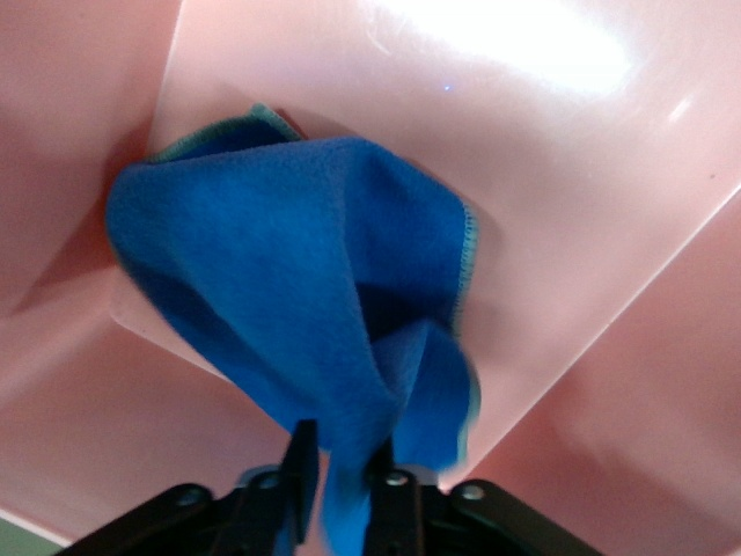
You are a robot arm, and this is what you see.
Question: cloth visible? Return a boolean.
Answer: true

